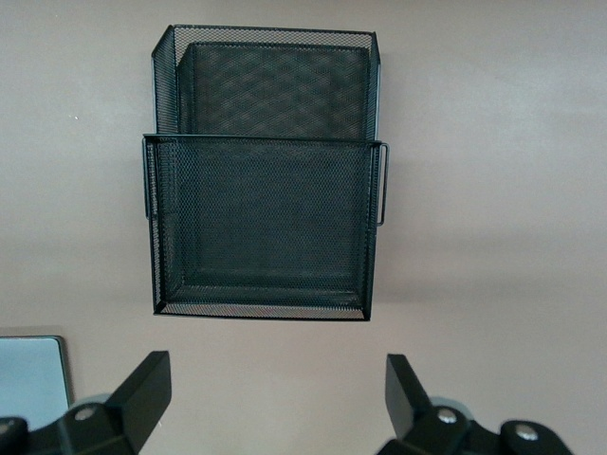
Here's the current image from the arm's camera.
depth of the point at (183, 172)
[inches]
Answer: 19.8 inches
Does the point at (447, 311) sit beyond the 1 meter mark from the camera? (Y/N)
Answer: N
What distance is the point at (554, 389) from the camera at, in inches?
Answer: 23.0 inches
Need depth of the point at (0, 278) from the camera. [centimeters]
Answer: 56.2 centimeters
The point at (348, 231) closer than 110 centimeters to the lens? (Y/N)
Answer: Y
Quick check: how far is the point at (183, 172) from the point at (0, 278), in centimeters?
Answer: 34.5 centimeters
